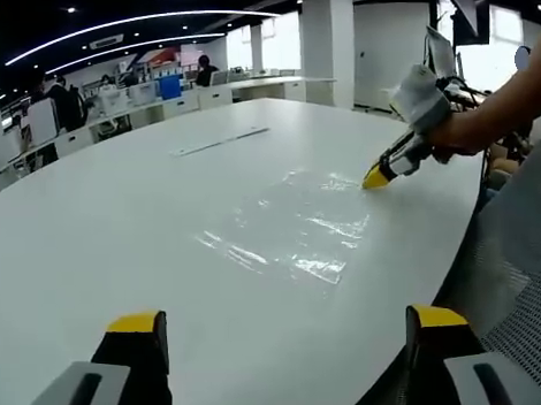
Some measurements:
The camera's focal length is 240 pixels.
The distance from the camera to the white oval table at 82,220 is 0.4 m.
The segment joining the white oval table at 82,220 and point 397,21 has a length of 5.6 m.
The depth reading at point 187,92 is 2.7 m.
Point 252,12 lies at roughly 5.1 m from the camera.
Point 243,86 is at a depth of 3.0 m.
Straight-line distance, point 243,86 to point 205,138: 2.6 m.
